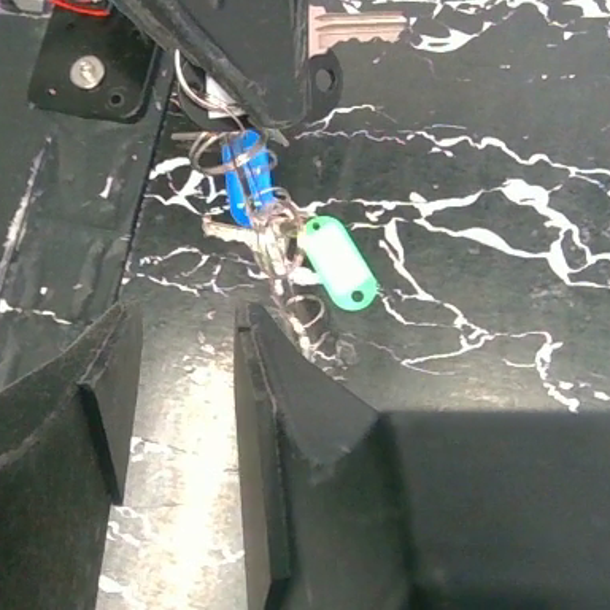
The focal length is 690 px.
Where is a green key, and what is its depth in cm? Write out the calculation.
Pixel: (328, 245)
Edges: (311, 218), (364, 307)
Size in the image = √((364 - 311)² + (307 - 218)²) = 104 px
True size ≈ 4.9 cm
Distance = focal length × true size / size in the image = 690 × 4.9 / 104 = 32.5 cm
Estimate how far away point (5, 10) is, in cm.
41.2
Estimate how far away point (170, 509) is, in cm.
32.1
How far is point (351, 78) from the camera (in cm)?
35.6
